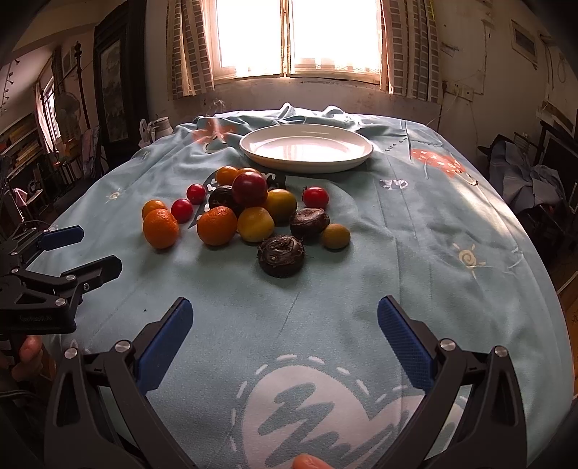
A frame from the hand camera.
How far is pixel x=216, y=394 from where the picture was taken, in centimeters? 10.7 cm
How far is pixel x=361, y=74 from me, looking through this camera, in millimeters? 911 mm
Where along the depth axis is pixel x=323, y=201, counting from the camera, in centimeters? 26.6 cm
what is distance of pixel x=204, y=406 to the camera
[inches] 3.9 in
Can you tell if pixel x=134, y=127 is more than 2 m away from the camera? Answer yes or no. no
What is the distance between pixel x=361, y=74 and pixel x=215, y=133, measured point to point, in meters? 0.940 m
